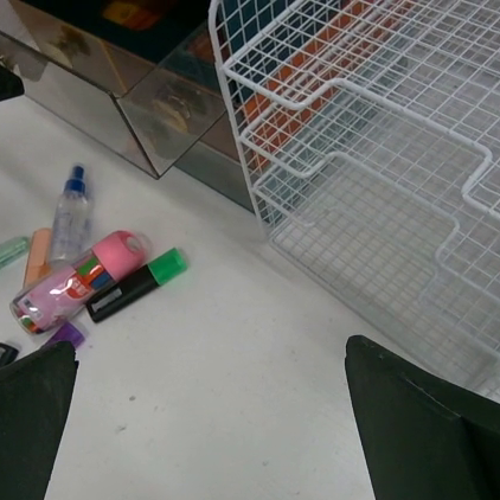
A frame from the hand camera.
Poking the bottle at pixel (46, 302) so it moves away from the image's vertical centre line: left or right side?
right

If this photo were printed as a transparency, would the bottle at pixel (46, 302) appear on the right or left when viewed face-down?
right

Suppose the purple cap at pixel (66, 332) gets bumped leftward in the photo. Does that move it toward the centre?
no

